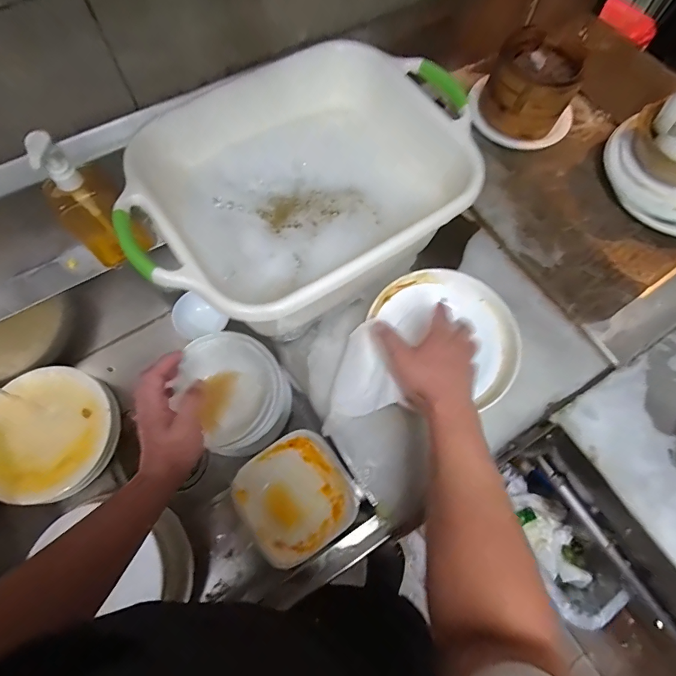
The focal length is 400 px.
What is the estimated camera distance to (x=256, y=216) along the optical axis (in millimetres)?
586

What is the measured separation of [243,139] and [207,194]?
0.101 m

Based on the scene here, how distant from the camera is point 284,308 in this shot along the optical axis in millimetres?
449

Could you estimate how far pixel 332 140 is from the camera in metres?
0.598

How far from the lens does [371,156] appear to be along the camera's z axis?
1.925ft

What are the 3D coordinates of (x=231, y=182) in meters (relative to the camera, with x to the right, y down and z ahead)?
(-0.159, -0.232, 0.596)

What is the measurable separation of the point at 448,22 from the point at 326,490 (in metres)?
0.835

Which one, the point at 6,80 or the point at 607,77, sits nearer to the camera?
the point at 6,80

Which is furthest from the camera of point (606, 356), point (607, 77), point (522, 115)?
point (607, 77)

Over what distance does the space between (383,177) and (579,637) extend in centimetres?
160.0

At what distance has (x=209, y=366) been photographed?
0.662 meters

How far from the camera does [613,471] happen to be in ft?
1.795

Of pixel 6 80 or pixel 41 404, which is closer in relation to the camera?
pixel 6 80

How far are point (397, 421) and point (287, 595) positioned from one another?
0.869 feet

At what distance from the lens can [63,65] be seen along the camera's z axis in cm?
46.6

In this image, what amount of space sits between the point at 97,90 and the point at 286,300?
37.8 centimetres

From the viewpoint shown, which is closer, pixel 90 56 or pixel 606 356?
pixel 90 56

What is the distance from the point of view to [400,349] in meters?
0.493

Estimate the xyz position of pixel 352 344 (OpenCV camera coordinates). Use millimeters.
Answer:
(21, 9, 596)

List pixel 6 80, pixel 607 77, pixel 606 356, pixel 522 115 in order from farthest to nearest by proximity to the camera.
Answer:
pixel 607 77, pixel 522 115, pixel 606 356, pixel 6 80

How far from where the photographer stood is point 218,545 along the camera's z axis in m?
0.699

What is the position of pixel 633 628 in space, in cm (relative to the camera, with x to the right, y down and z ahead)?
(93.6, 91.9, 126.6)

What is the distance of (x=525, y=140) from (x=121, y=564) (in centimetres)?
89.2
